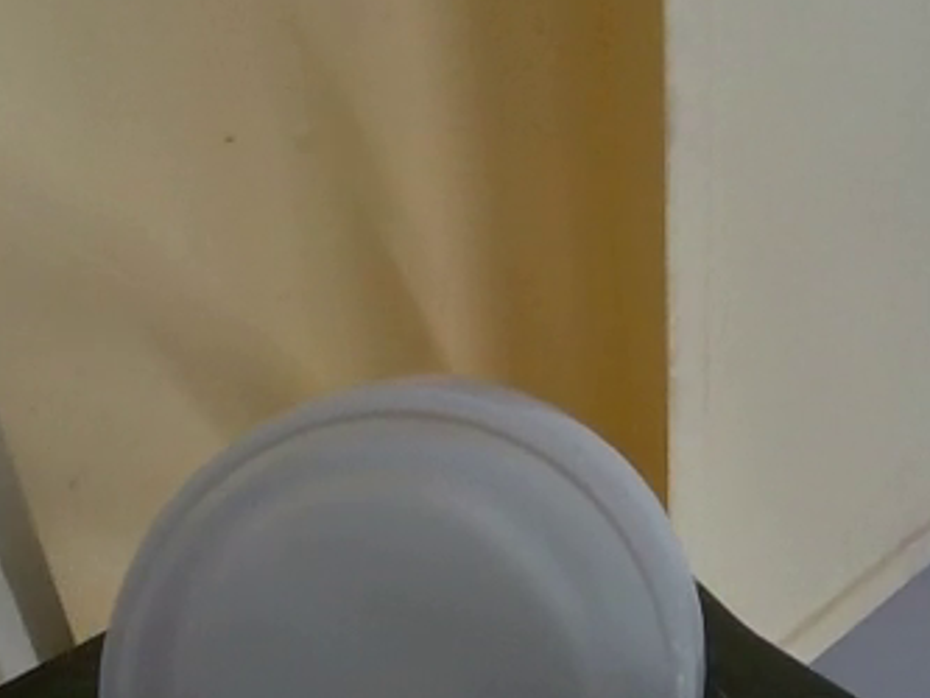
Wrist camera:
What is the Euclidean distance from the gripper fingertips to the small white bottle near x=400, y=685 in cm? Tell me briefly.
roughly 7.6 cm
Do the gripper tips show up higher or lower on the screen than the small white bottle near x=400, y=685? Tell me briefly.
In the photo, the gripper tips appear higher than the small white bottle near x=400, y=685.
